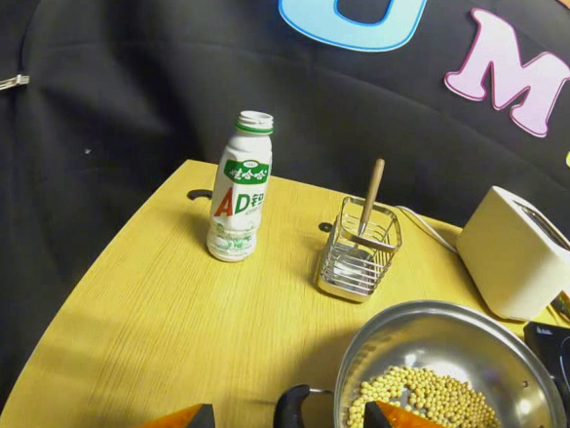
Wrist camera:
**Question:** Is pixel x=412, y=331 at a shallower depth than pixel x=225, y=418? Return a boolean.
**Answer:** False

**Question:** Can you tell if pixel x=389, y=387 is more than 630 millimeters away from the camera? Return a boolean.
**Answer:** False

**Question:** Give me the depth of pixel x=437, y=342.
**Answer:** About 289 millimeters

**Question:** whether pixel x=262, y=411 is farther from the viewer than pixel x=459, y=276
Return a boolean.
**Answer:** False

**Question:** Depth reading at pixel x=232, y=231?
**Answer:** About 356 millimeters

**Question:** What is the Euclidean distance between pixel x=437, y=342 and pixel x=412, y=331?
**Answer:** About 45 millimeters

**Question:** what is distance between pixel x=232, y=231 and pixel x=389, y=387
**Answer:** About 259 millimeters

